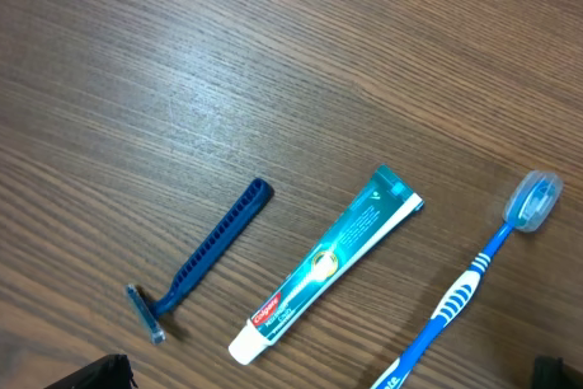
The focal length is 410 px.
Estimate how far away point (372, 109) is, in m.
0.254
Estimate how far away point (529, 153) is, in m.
0.253
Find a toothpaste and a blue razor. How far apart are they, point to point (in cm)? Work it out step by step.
Toothpaste: at (386, 201), depth ~ 24.7 cm
Blue razor: at (253, 198), depth ~ 25.0 cm
Offset in the image plane ~ 8.0 cm
Depth offset = 25.0 - 24.7 = 0.3 cm
Total distance = sqrt(offset in the image plane**2 + depth offset**2) = sqrt(8.0**2 + 0.3**2) = 8.0 cm
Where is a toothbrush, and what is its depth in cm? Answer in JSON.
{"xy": [530, 204], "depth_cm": 23.4}
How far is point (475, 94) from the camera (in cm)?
25.2
